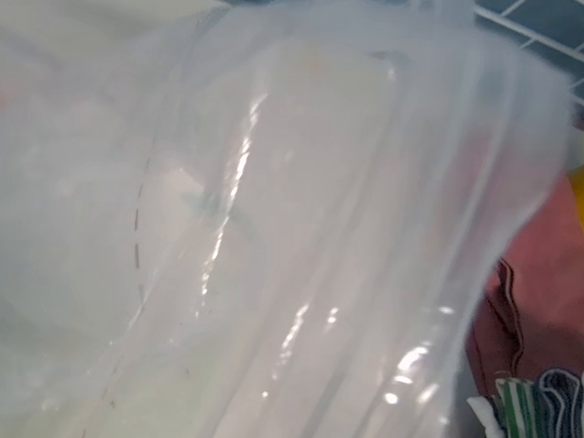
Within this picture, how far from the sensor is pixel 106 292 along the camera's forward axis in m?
0.226

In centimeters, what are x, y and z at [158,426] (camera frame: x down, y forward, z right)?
(9.9, 21.7, -6.6)

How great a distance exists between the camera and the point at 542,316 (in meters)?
0.433

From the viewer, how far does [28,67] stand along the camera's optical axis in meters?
0.251

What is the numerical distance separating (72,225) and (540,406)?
0.313m

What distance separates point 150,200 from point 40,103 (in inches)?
3.33

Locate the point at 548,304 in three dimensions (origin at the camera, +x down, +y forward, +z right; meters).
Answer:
(0.069, 0.446, 0.196)

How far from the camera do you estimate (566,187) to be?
1.754ft

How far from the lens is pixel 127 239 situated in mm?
247

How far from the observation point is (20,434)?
174 millimetres

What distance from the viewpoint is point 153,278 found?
24.7 centimetres

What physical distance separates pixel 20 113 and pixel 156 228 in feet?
0.328

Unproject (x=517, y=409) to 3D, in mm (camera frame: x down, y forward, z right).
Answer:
(116, 339, 137)

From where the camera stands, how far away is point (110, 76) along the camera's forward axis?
28.7 cm

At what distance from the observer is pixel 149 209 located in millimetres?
265
